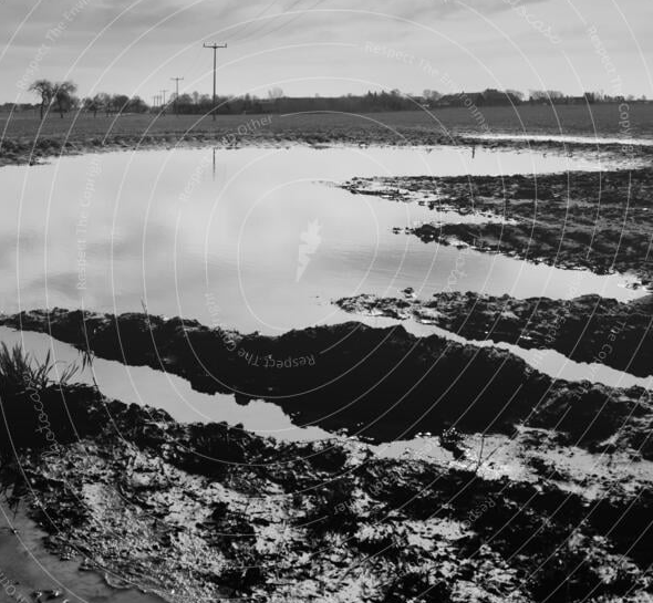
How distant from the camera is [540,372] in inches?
413

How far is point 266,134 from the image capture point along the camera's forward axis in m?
56.6

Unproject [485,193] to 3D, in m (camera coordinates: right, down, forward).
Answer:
(5.20, -3.56, 27.08)

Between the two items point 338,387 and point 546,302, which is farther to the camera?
point 546,302

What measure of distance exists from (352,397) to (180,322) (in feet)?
11.2

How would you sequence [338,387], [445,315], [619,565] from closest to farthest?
1. [619,565]
2. [338,387]
3. [445,315]

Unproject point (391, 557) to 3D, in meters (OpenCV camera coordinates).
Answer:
(0.54, 2.15, 7.01)

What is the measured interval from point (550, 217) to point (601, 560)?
16.6 metres

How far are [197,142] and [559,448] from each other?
138ft

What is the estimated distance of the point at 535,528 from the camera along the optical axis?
7355 mm

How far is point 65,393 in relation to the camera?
9.49 meters

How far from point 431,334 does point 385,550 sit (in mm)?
4876

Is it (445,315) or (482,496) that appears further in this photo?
(445,315)

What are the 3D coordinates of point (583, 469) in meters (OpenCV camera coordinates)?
(2.58, 1.69, 8.40)

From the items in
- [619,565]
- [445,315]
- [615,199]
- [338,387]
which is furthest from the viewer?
[615,199]

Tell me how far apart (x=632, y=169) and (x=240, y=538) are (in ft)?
95.4

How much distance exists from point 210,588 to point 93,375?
14.1ft

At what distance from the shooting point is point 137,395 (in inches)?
388

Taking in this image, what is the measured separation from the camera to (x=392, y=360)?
10.7 meters

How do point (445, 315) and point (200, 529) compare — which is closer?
point (200, 529)

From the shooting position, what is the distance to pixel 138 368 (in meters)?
10.7

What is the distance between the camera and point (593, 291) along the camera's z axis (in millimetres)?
14816

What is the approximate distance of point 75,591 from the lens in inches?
261
